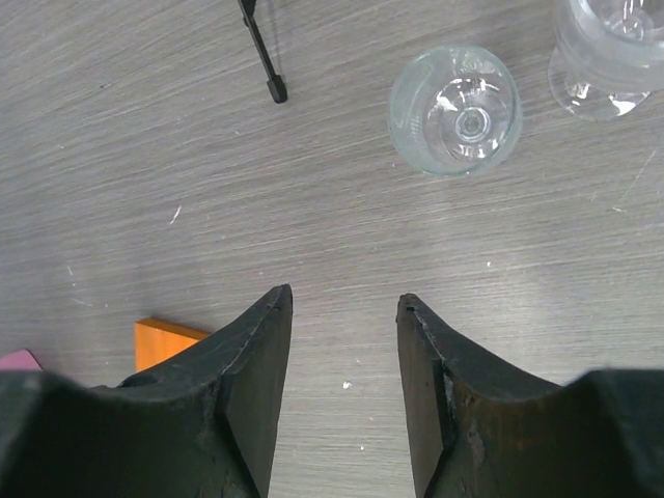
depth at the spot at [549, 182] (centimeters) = 31.5
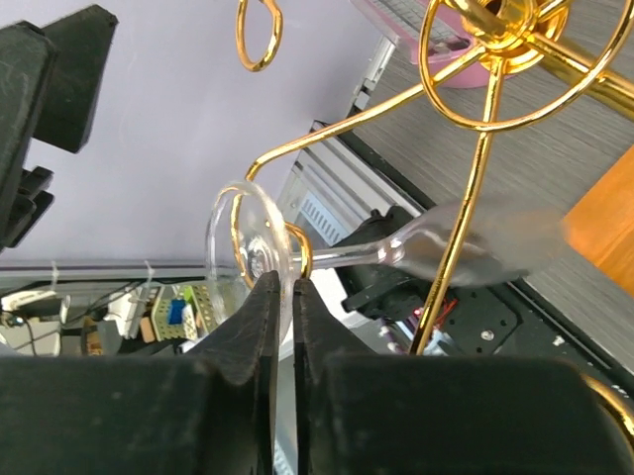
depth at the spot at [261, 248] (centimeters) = 15.8
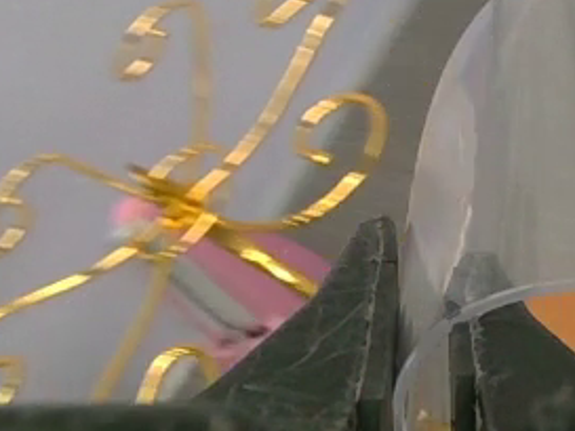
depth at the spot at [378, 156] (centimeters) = 84.8
